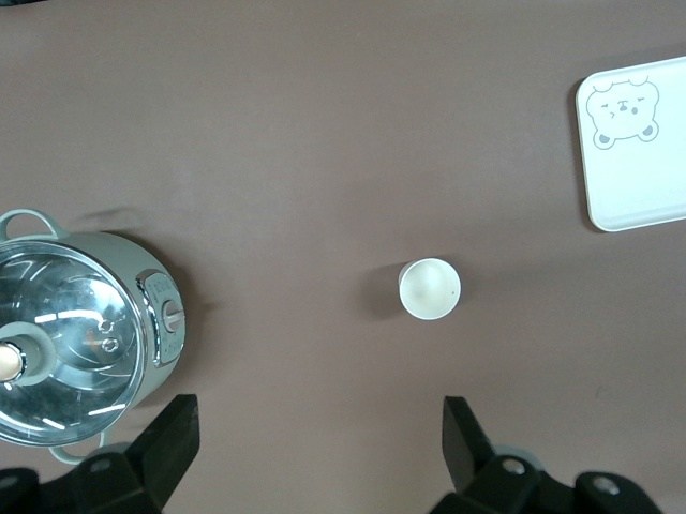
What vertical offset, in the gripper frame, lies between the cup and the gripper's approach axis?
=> 0.3 cm up.
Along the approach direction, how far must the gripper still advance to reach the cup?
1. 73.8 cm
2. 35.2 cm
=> 2
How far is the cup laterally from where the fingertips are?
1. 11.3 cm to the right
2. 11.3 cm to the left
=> 1
